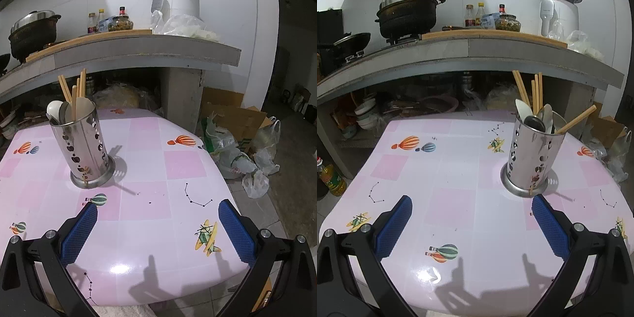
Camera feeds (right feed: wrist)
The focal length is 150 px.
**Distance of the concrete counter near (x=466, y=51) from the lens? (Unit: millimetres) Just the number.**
337

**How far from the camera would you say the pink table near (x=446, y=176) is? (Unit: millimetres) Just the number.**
358

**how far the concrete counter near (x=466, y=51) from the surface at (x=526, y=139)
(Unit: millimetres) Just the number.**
299

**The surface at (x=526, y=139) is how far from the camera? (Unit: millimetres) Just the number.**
234

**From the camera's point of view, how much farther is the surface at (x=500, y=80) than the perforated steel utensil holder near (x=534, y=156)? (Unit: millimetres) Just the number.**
498

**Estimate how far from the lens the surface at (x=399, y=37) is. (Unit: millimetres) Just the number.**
446

